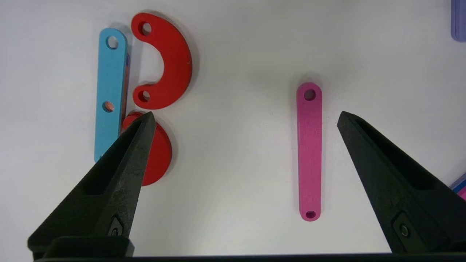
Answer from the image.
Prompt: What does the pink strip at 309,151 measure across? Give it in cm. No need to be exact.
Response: It's about 2 cm across.

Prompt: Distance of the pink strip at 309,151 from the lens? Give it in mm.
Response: 192 mm, roughly.

